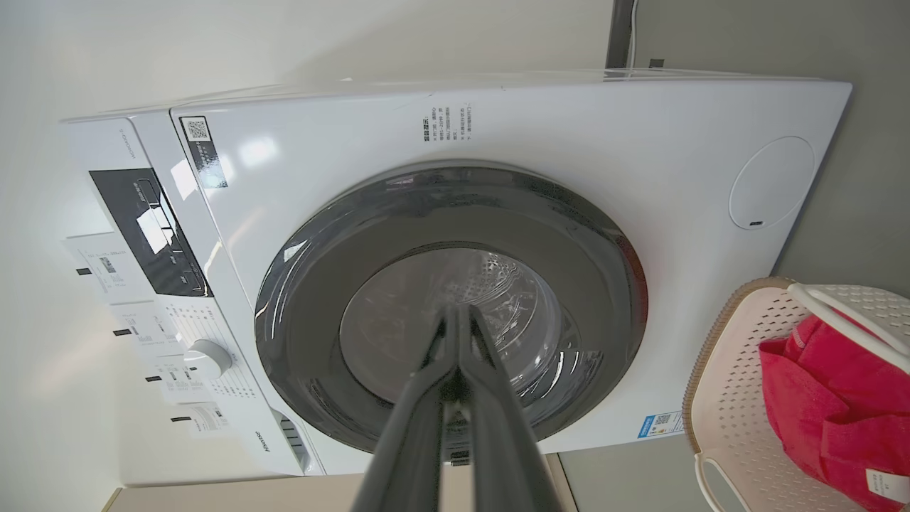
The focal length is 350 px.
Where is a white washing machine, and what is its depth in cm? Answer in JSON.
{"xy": [573, 200], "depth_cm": 30.1}
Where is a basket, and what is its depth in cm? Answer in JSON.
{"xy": [731, 436], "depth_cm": 42.3}
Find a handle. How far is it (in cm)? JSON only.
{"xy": [820, 303], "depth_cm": 27.4}
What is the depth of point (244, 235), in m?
0.348
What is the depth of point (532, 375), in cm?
48.4
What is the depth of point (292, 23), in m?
0.581
